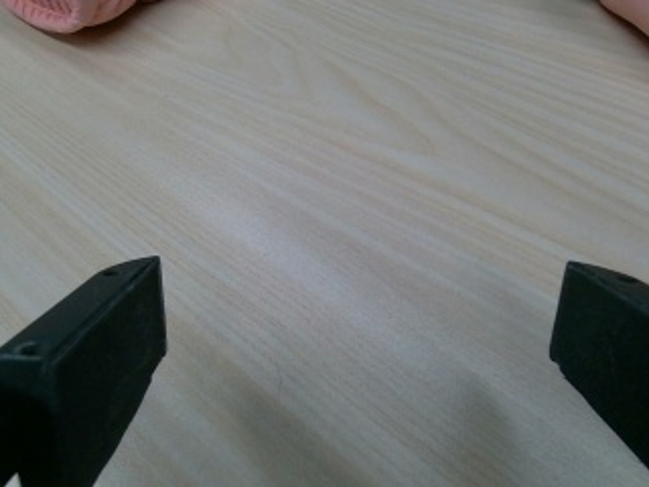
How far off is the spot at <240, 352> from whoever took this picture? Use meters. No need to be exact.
0.12 meters
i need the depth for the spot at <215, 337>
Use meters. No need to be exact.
0.13 meters
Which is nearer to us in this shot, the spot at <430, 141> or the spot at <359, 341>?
The spot at <359, 341>
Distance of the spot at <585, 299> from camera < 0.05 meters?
No
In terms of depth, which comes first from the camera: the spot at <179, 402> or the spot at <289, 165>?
The spot at <179, 402>
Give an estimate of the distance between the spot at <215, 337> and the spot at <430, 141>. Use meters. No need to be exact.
0.11 meters
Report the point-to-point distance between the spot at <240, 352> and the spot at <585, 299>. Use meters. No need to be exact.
0.09 meters
